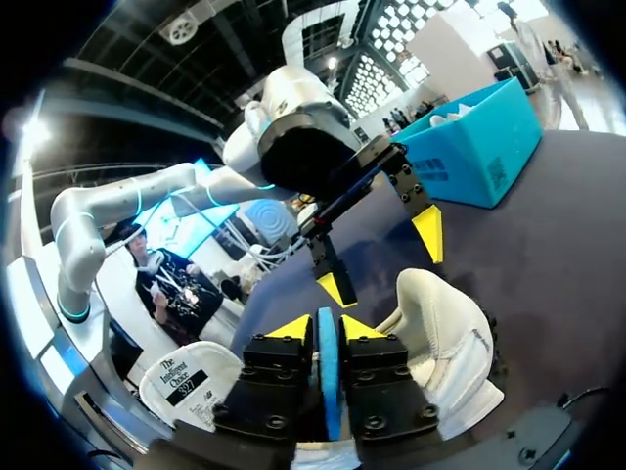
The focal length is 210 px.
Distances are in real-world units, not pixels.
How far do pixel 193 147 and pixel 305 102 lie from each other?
7.005 m

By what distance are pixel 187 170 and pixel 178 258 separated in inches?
51.77

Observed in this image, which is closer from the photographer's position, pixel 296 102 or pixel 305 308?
pixel 296 102

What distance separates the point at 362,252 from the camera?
17.07 inches

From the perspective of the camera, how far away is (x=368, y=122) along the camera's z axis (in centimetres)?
671.0

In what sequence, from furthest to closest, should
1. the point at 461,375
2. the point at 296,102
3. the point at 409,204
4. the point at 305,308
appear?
the point at 305,308 > the point at 296,102 > the point at 409,204 > the point at 461,375

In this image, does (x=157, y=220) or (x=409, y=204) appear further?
(x=157, y=220)

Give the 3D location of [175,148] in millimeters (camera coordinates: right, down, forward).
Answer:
(-4437, -2708, 4381)

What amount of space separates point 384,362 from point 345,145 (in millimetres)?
163

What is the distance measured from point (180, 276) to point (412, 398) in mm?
1738

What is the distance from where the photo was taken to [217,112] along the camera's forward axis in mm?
4851

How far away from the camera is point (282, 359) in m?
0.074

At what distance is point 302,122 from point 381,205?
1.588ft

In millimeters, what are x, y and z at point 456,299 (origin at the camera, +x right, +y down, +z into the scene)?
(61, 27, 80)

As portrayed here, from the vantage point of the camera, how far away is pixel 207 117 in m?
4.818

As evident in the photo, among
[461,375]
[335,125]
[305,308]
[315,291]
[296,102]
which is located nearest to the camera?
[461,375]

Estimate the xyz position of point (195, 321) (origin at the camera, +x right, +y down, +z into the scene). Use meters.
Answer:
(-0.977, 0.600, 1.216)

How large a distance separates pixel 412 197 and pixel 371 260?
0.249m

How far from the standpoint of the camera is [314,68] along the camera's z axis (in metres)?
5.150

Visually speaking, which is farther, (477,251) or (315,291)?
(315,291)

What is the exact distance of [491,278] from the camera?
164mm

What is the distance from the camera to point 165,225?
143.1 centimetres

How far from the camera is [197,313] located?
1.226 m
